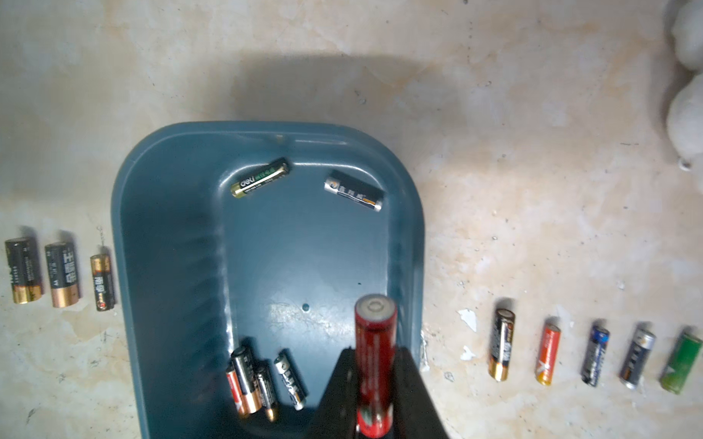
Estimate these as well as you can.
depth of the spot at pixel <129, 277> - 136 mm
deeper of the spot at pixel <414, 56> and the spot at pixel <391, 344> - The spot at pixel <414, 56>
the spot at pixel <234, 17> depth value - 179 mm
